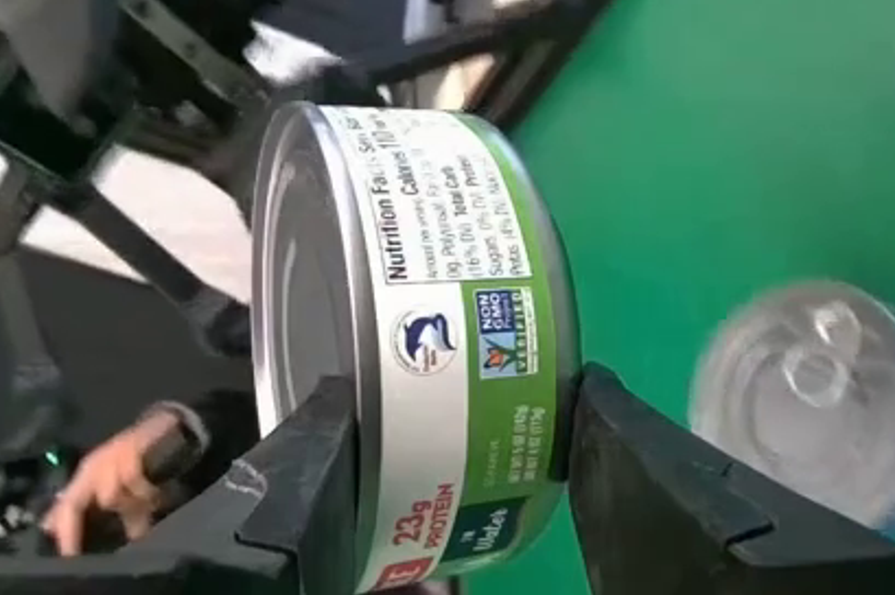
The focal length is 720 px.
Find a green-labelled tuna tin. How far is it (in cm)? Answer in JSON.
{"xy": [414, 289], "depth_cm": 9.4}
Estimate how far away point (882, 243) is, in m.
0.25
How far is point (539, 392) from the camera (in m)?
0.10
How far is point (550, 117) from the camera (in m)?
0.51
